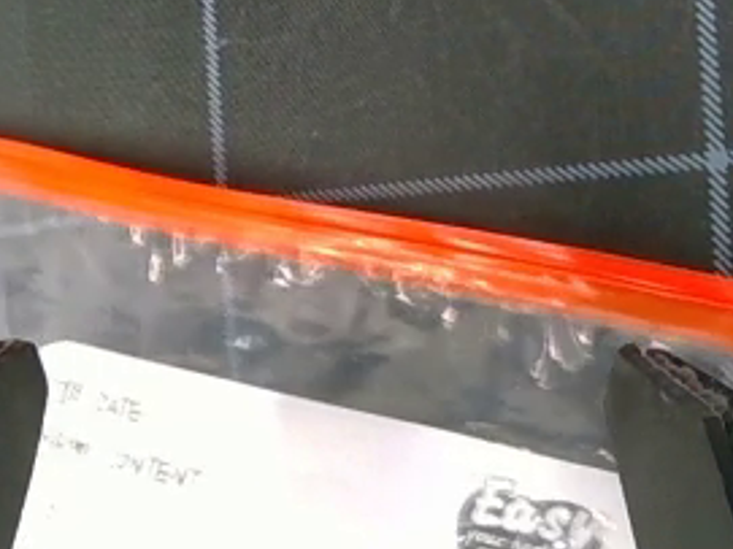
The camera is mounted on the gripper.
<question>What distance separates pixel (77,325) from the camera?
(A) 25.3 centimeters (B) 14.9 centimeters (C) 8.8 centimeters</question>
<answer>A</answer>
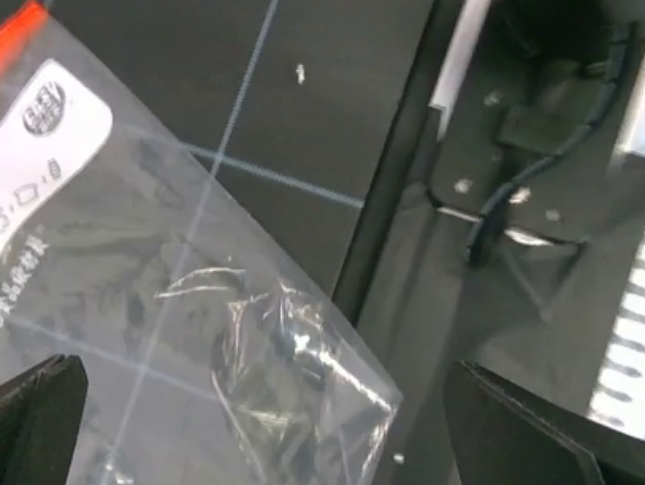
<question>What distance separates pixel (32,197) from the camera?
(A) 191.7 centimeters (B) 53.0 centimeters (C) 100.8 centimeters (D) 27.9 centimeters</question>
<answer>D</answer>
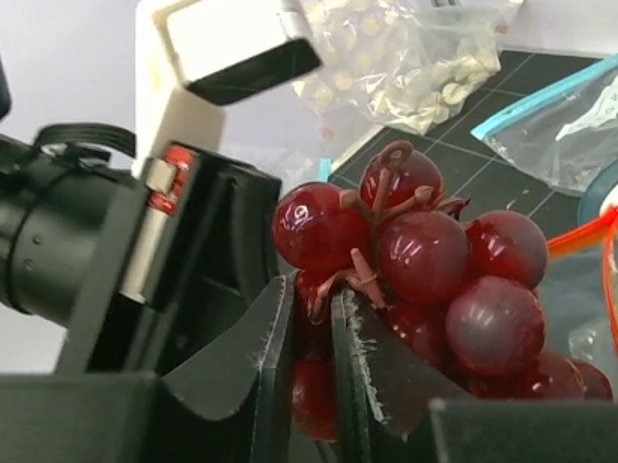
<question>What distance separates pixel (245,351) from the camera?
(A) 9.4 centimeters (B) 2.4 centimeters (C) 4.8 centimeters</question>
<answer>A</answer>
